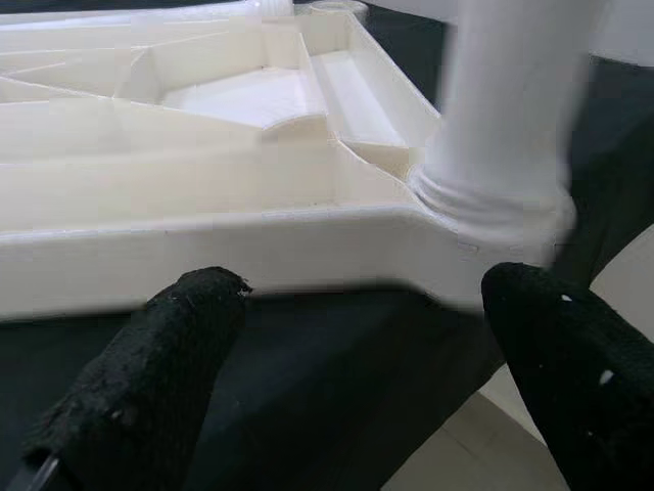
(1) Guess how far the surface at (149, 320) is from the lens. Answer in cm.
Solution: 6.9
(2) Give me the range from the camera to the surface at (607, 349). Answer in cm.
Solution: 6.5
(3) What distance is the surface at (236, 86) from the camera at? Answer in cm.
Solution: 26.8
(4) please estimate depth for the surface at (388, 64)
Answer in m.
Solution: 0.217
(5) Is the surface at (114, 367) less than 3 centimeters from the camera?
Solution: Nope.
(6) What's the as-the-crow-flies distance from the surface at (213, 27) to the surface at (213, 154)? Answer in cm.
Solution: 18.6
